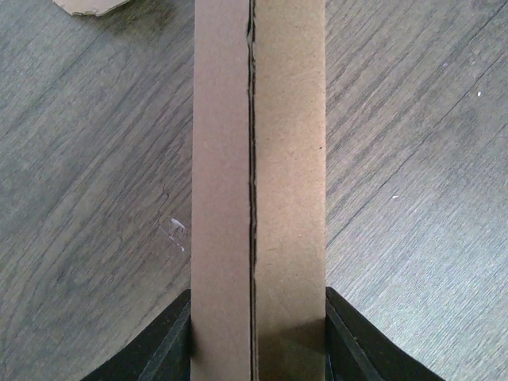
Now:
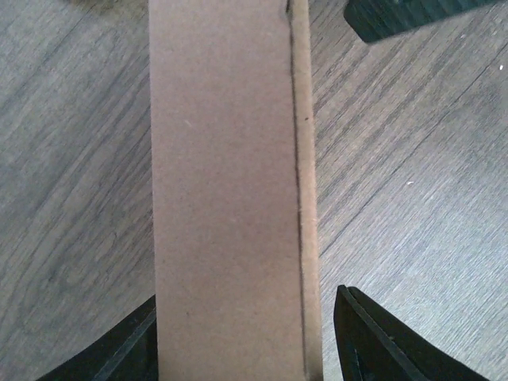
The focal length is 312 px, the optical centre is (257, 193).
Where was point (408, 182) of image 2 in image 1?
[394, 196]
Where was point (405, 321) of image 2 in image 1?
[389, 325]
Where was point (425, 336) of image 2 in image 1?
[408, 339]
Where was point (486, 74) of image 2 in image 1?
[465, 99]
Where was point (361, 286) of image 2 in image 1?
[349, 291]
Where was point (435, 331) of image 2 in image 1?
[417, 335]
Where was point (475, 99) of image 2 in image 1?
[455, 122]
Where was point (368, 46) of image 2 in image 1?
[359, 70]
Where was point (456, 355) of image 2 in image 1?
[435, 358]
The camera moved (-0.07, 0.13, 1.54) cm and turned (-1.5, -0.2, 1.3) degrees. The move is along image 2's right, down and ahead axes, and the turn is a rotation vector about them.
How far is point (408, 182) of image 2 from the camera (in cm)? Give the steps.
Match in image 1: (394, 196)
Lens distortion: small
Corrected for the turn = (394, 196) rotated by (1.5, 0.2, -1.3) degrees = (395, 185)
Shift in x = 395 - 408 = -13 px
Pixels from centre = 395 - 257 = 138 px
Depth = (focal length * move right - pixels from centre * move ahead) / shift = (312 * (-0.07) - 138 * 1.54) / (-13) = (-21.84 - 212.52) / (-13) = -234.36 / (-13) = 18.0 cm
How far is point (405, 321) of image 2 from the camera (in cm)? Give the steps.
Match in image 1: (389, 325)
Lens distortion: small
Corrected for the turn = (389, 325) rotated by (1.5, 0.2, -1.3) degrees = (392, 313)
Shift in x = 392 - 405 = -13 px
Pixels from centre = 392 - 257 = 135 px
Depth = (focal length * move right - pixels from centre * move ahead) / shift = (312 * (-0.07) - 135 * 1.54) / (-13) = (-21.84 - 207.9) / (-13) = -229.74 / (-13) = 17.7 cm
